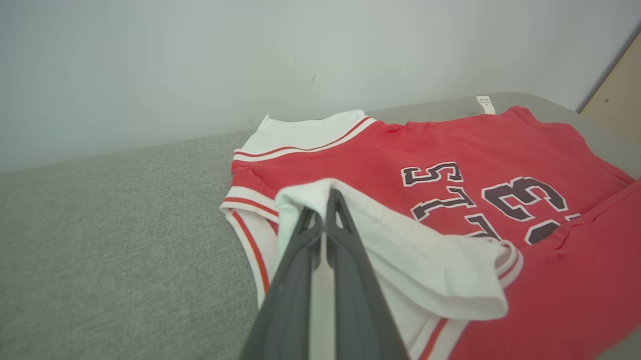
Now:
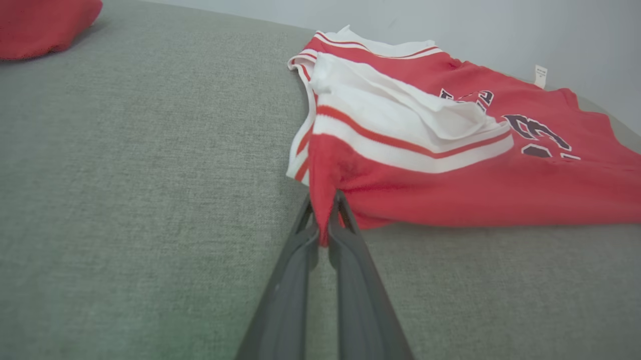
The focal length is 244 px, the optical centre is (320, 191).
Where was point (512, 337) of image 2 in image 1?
out of view
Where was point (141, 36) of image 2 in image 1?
out of view
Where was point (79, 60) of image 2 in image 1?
out of view
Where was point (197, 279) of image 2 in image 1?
out of view
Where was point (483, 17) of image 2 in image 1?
[401, 54]
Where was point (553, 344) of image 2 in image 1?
out of view
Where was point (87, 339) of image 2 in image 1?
out of view
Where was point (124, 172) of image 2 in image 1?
out of view
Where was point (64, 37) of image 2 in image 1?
out of view
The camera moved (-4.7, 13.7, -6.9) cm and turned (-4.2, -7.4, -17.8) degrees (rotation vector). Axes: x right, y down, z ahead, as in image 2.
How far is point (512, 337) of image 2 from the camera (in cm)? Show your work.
Same point in image 1: out of view, so can't triangulate
Depth ≈ 12.3 cm
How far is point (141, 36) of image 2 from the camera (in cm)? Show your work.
Same point in image 1: out of view, so can't triangulate
Depth ≈ 21.1 cm
